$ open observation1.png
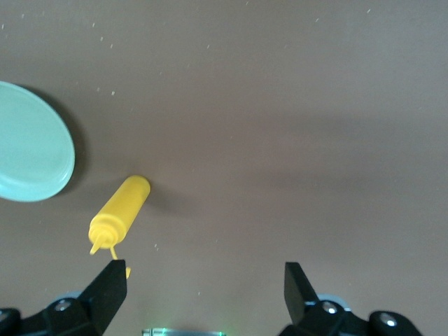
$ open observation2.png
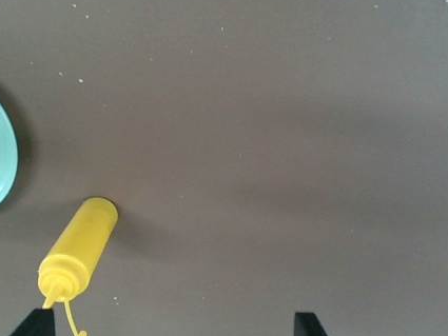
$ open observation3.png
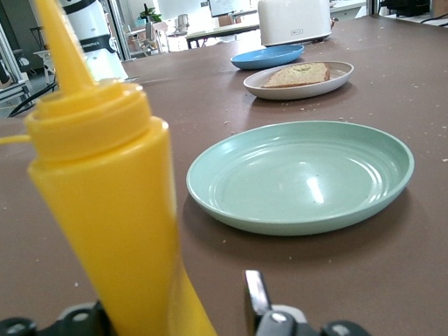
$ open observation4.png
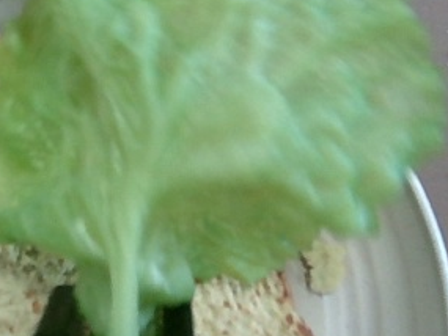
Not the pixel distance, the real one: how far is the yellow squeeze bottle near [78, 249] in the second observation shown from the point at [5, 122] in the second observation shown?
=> 16.8 centimeters
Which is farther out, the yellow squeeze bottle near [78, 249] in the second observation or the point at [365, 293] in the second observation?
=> the point at [365, 293] in the second observation
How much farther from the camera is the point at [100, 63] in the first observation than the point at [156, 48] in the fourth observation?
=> 27.8 centimeters
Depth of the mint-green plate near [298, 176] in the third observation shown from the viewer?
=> 33.1 centimeters
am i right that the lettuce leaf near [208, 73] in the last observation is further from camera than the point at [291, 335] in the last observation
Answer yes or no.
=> no
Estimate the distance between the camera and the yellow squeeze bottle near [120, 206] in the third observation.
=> 7.5 centimeters
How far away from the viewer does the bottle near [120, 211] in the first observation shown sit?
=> 36.9 centimeters
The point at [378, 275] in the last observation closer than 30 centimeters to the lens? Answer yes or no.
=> yes
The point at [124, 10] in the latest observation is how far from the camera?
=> 12.8 centimeters
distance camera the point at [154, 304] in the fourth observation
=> 13.6 centimeters
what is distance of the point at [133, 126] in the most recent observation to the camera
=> 12.6 centimeters
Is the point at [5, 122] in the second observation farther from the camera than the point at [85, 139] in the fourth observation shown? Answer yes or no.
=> yes
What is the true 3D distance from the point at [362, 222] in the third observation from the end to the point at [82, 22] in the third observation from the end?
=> 40.1 centimeters
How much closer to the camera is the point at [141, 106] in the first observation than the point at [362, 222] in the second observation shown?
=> 8.8 centimeters
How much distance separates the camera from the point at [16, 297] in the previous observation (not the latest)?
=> 24.8 centimeters
